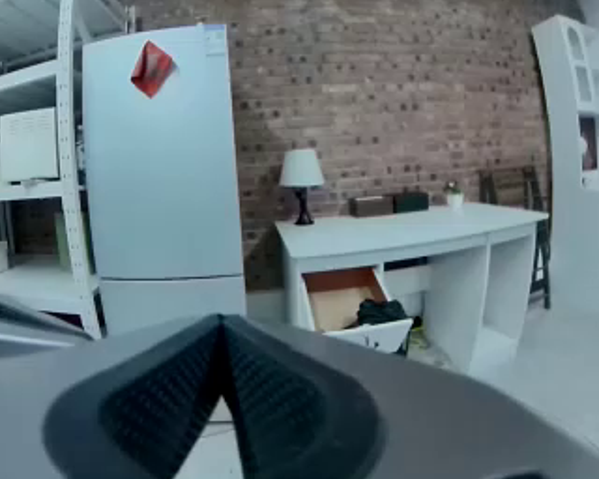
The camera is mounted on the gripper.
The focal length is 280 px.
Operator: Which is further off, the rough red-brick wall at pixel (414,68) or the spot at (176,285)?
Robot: The rough red-brick wall at pixel (414,68).
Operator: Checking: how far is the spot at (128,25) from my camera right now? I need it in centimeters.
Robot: 105.1 centimeters.
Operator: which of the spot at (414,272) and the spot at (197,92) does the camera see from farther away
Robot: The spot at (414,272).
